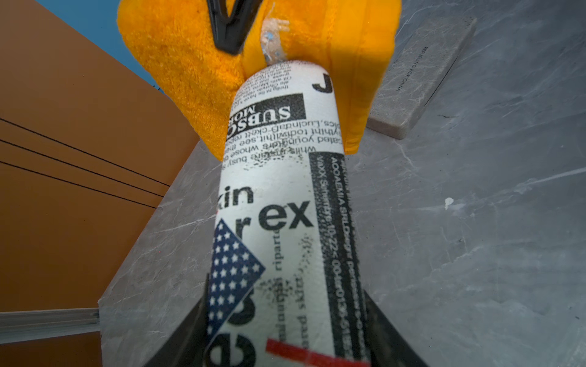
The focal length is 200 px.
Depth estimate for pixel (58, 109), please. In centimetres, please. Number only. 41.2
i need the depth for pixel (259, 326)
In centimetres, please. Number only. 6.3
What distance is pixel (92, 87) from the camera at? In centimetres, please. Number only. 43.3
Check the photo: how much farther is pixel (102, 110) than pixel (529, 354)? In centimetres, please. Number only. 28.8
At what distance from the camera does pixel (285, 185) appear? In centimetres, please. Number only. 8.0
Could you estimate how far pixel (289, 224) is from the camera? In centimetres, please. Number only. 7.3
